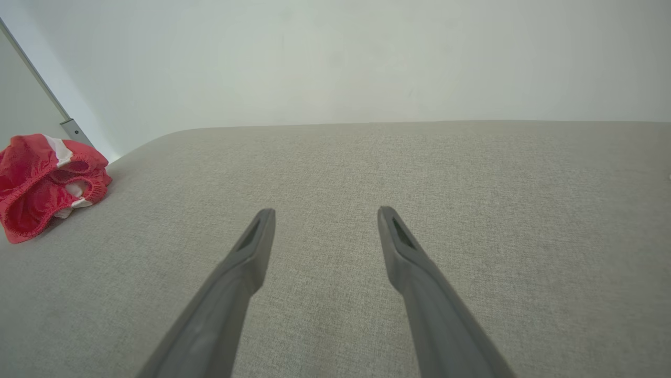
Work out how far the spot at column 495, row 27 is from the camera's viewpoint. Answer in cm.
Approximately 41.5 cm
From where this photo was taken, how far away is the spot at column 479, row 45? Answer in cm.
Approximately 43.9 cm
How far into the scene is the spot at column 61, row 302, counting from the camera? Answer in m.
Approximately 0.235 m
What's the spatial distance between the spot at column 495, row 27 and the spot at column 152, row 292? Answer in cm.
Approximately 60.1 cm
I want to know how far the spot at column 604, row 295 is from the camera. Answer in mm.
Approximately 149 mm
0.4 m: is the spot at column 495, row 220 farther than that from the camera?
No
